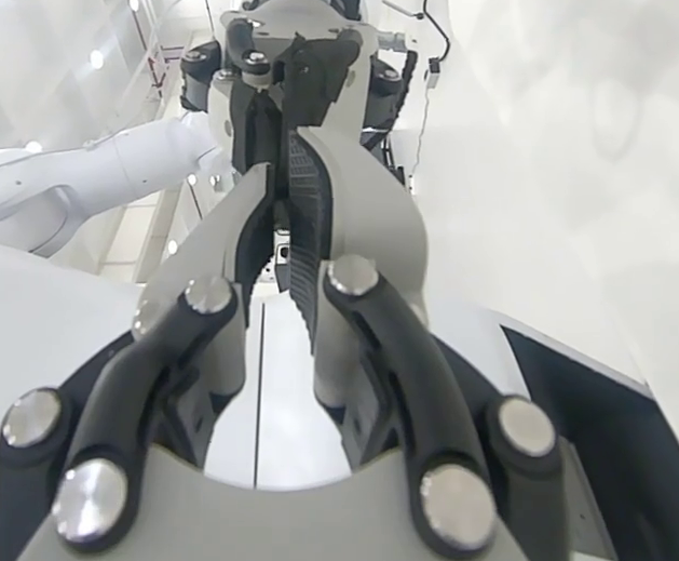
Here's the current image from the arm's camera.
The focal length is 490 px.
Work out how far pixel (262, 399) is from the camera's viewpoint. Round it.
0.37 m
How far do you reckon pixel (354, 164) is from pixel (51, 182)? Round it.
0.55 m
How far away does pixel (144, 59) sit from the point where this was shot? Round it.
6.38 m
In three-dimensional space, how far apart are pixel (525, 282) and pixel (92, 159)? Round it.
2.13 m
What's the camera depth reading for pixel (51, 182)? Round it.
0.52 m
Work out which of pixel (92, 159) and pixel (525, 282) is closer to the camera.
pixel (92, 159)
